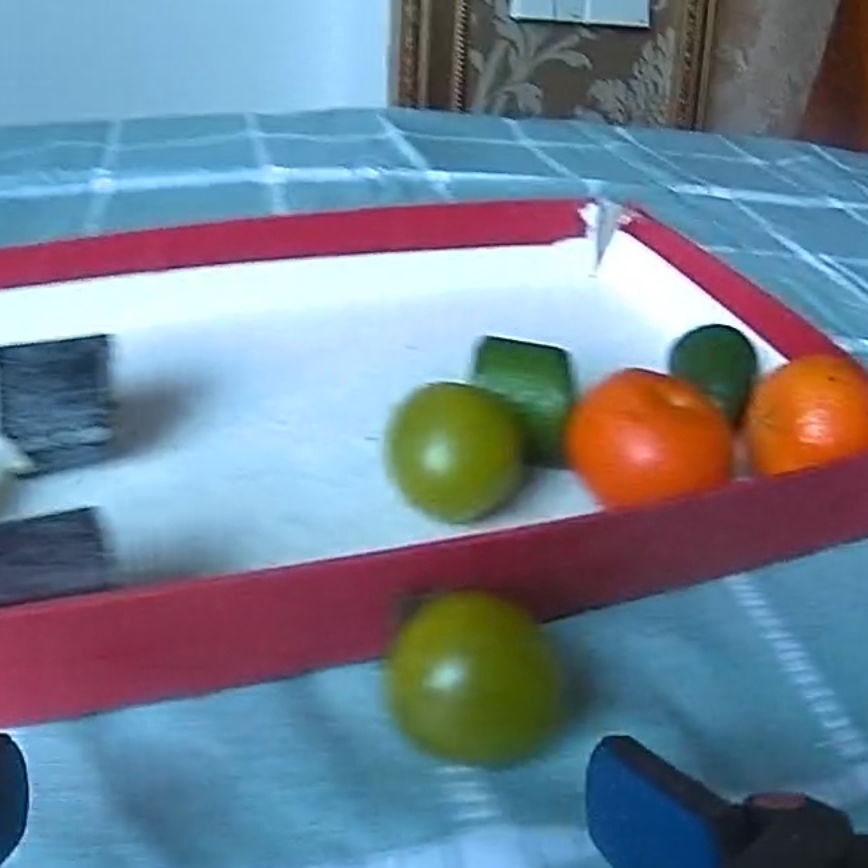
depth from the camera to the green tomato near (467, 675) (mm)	170
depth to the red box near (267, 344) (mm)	321
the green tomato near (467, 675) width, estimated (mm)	32
